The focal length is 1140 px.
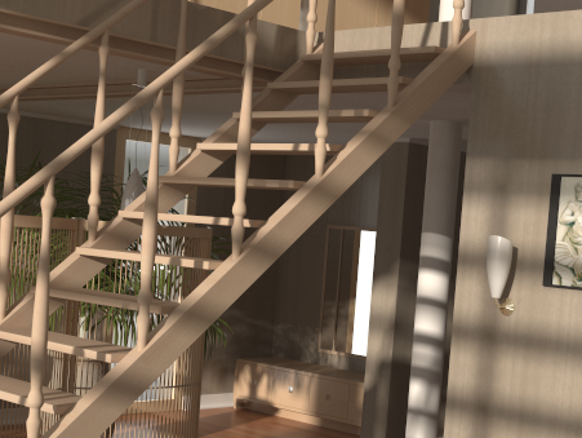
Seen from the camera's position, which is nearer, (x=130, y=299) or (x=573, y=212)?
(x=130, y=299)

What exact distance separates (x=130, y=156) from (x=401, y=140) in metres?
2.43

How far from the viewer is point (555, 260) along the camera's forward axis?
4.92 meters

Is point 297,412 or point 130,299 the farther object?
point 297,412

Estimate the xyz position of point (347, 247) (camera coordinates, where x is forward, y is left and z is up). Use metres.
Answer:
(10.25, -0.51, -0.26)

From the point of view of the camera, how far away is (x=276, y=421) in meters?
9.81

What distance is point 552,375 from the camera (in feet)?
16.1

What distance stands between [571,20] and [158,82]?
195 cm

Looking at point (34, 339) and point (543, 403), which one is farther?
point (543, 403)

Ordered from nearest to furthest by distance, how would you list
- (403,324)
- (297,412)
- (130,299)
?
1. (130,299)
2. (403,324)
3. (297,412)

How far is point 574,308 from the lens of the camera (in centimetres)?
486

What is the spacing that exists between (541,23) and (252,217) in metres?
5.79

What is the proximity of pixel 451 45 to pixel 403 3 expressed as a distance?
1.42ft

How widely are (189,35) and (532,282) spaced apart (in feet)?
6.49

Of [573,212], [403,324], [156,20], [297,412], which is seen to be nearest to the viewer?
[573,212]

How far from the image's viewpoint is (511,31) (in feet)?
17.0

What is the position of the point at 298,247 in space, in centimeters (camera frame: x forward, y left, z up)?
(1070, -7, -27)

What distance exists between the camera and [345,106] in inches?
263

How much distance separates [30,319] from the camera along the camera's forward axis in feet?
15.7

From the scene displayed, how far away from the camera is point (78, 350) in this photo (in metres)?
4.15

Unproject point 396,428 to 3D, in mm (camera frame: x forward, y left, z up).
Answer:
(8538, -799, -1578)

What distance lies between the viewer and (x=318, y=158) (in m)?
4.64

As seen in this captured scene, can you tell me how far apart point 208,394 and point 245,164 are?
6.25m
